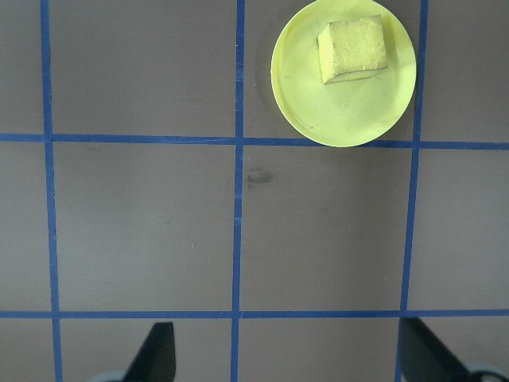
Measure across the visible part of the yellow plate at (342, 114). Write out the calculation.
Real size ≈ 18.4 cm
Edge pixels: (271, 73), (415, 73)
Size in the image = 415 - 271 = 144 px
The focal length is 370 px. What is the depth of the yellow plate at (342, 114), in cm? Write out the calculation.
Depth = focal length × real size / size in the image = 370 × 18.4 / 144 = 47.3 cm
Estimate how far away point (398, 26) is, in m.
0.459
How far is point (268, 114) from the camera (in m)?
0.483
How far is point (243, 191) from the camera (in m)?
0.495
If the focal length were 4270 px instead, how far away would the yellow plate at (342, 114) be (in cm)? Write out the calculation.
Depth = focal length × real size / size in the image = 4270 × 18.4 / 144 = 545.6 cm
